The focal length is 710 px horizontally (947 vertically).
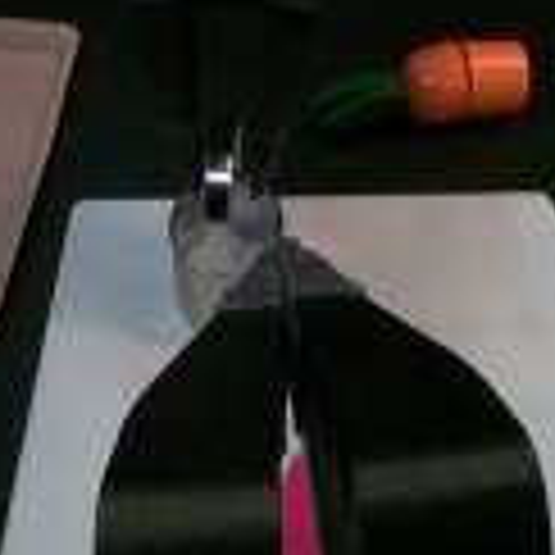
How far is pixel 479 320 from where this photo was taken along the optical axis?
1.157 ft

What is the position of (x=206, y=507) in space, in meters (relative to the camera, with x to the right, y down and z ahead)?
(-0.007, 0.017, 0.074)

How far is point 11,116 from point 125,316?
0.154 meters

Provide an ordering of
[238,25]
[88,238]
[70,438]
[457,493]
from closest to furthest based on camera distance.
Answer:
[457,493] → [70,438] → [88,238] → [238,25]

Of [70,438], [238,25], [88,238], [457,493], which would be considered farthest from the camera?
[238,25]

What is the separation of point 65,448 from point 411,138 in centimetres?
23.8

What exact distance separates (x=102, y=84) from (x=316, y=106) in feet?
0.473

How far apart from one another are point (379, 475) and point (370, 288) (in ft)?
0.946

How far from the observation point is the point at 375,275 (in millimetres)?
368

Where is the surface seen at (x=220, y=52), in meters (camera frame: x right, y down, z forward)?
(-0.039, -0.116, 0.477)

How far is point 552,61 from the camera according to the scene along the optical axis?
47.3 cm

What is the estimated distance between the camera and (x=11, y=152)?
41.7cm

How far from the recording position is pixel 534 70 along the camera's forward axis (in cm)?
46.6

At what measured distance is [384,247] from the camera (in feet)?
1.241

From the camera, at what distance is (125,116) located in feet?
1.437

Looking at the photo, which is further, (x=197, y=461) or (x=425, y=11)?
(x=425, y=11)

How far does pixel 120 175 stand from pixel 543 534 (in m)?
0.360

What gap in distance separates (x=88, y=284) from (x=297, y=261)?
0.252 metres

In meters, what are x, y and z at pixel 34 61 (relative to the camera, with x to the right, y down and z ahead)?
(-0.165, -0.109, 0.467)

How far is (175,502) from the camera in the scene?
0.074 meters

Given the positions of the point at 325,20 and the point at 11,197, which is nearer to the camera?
the point at 11,197

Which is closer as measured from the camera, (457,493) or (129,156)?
(457,493)

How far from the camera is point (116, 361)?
0.338m
